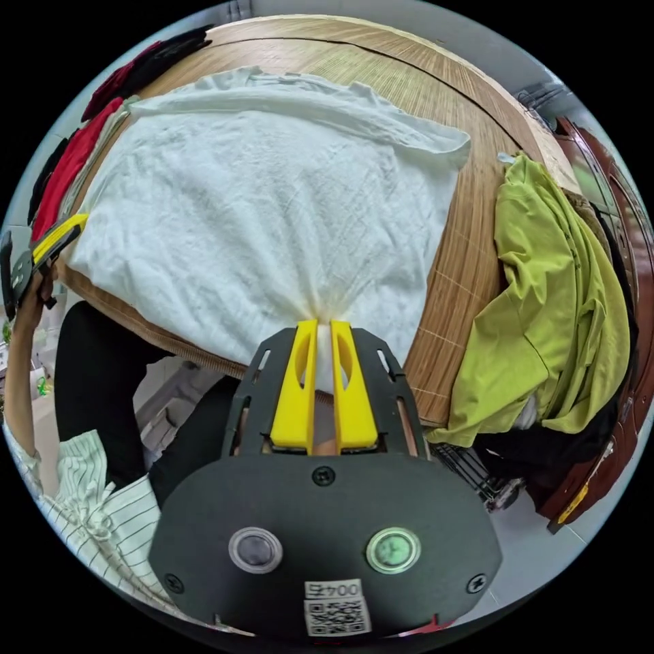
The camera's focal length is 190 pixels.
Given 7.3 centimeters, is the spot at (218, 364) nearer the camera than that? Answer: No.
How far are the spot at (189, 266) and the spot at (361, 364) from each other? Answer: 19.3 centimeters.
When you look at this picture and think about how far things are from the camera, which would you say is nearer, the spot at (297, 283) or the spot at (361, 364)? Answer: The spot at (361, 364).
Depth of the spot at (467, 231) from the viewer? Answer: 19.7 centimeters.
